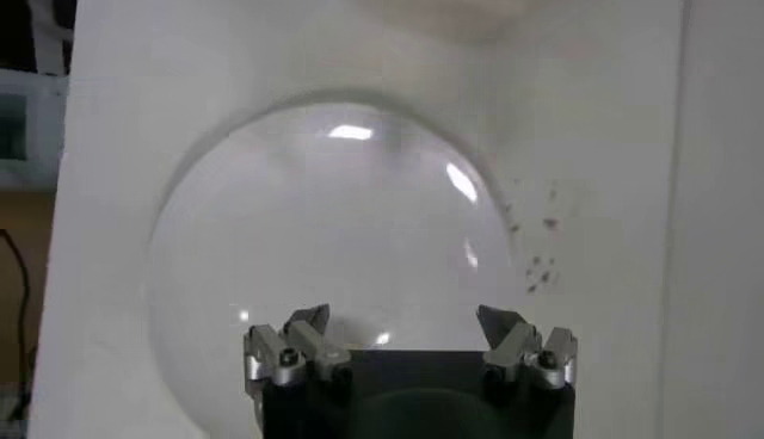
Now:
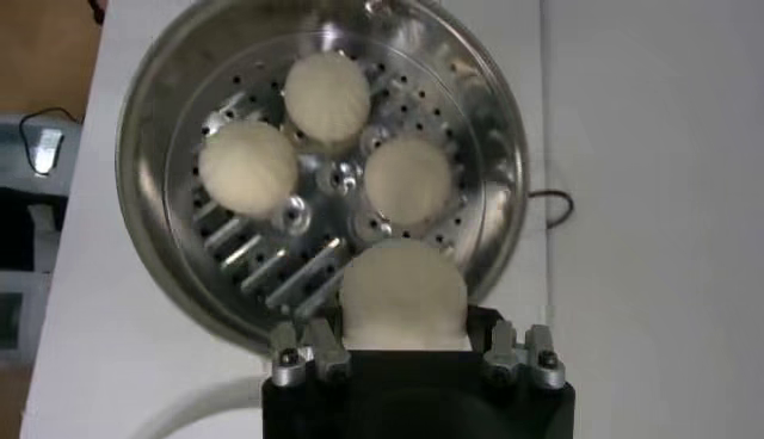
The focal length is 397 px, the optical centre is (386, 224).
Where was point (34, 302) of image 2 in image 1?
[40, 109]
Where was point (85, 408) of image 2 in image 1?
[142, 98]
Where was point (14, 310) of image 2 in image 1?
[19, 117]
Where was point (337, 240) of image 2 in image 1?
out of view
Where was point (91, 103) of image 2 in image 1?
out of view
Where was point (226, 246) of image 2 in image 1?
out of view
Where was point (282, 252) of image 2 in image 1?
out of view
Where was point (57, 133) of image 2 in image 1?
out of view
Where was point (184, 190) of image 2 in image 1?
out of view
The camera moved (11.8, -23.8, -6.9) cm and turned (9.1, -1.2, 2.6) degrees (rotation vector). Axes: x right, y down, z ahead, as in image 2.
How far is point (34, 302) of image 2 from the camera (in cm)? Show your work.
Match in image 1: (40, 109)
Lens distortion: small
Without the rotation = (40, 109) rotated by (-9.1, 1.2, -2.6) degrees = (61, 191)
Parallax in y = 191 − 302 = -111 px
Pixels from centre = 191 − 224 = -33 px
Depth = (focal length × move down − pixels from centre × move ahead) / parallax = (397 × (-23.8) − (-33) × (-6.9)) / (-111) = (-9448.6 − 227.7) / (-111) = -9676.3 / (-111) = 87.2 cm
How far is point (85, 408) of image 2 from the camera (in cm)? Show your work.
Match in image 1: (142, 98)
Lens distortion: small
Without the rotation = (142, 98) rotated by (-9.1, 1.2, -2.6) degrees = (158, 176)
Parallax in y = 176 − 408 = -232 px
Pixels from centre = 176 − 224 = -48 px
Depth = (focal length × move down − pixels from centre × move ahead) / parallax = (397 × (-23.8) − (-48) × (-6.9)) / (-232) = (-9448.6 − 331.2) / (-232) = -9779.8 / (-232) = 42.2 cm
